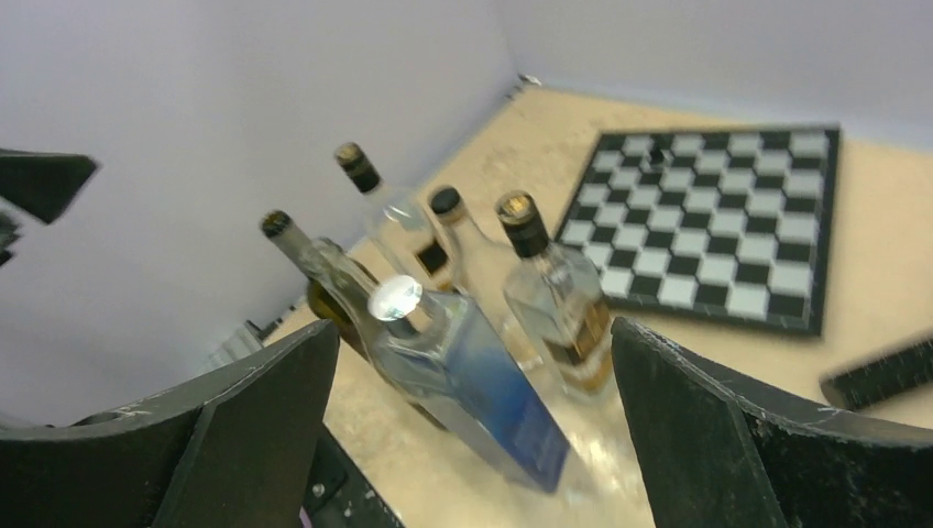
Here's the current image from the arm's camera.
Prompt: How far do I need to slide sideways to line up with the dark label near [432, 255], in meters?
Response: 0.049 m left

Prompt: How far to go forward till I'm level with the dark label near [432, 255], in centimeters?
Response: 32.7 cm

